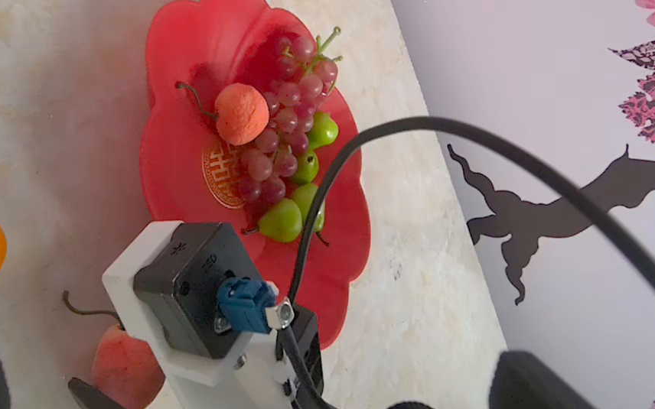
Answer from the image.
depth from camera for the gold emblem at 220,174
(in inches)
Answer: Its depth is about 15.2 in.
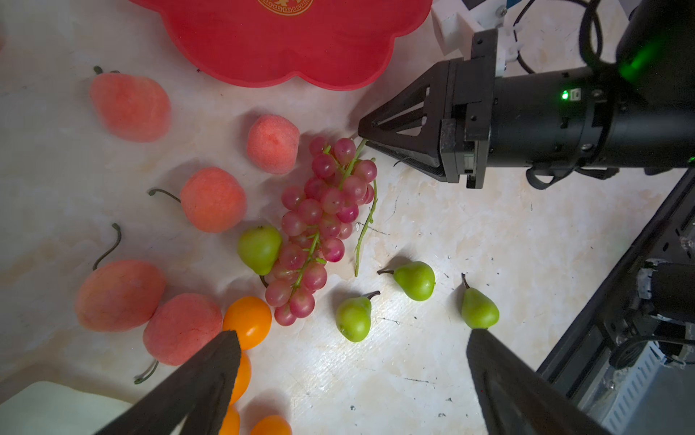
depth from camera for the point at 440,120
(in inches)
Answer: Its depth is about 6.3 in.
